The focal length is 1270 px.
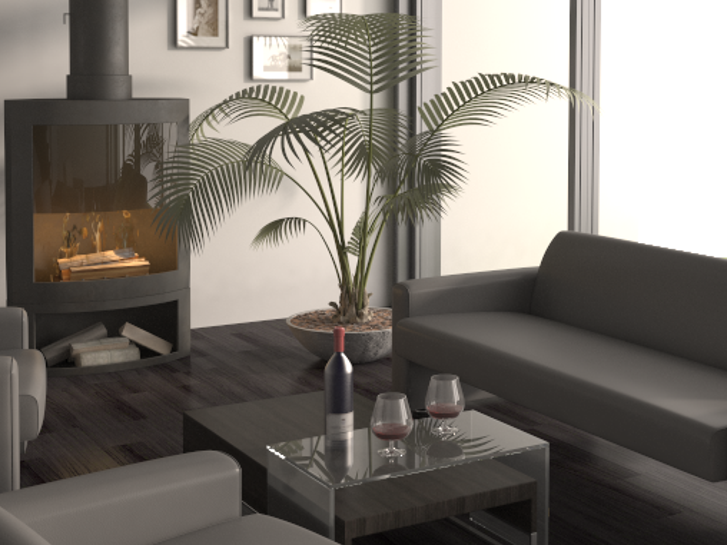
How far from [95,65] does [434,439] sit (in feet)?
9.69

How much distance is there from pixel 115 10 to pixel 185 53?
0.88 metres

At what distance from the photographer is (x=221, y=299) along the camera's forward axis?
6.99 m

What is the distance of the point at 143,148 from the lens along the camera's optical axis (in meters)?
5.92

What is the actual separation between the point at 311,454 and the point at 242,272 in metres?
3.53

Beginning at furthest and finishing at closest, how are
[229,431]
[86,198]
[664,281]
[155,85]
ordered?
[155,85] → [86,198] → [664,281] → [229,431]

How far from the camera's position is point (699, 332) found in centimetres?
442

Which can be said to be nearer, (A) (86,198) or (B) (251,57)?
(A) (86,198)

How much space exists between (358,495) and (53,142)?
288 cm

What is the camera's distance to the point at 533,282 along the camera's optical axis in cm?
534

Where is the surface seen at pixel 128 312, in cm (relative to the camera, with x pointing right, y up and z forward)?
(-114, -18, 640)

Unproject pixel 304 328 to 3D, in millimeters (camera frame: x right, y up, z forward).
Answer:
(-270, -253, 6024)

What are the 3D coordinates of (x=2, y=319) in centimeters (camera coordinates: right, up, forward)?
(-125, -15, 461)

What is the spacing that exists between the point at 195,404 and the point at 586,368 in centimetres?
192

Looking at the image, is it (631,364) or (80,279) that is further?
(80,279)

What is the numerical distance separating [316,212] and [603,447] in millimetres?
2868

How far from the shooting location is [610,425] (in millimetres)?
3864

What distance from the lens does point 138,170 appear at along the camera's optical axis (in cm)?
592

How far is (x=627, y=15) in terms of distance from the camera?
799 centimetres

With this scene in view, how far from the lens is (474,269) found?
771 centimetres

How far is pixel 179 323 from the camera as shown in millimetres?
6217

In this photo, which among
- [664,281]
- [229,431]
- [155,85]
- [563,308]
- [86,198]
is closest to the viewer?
[229,431]

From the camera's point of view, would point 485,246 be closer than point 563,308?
No
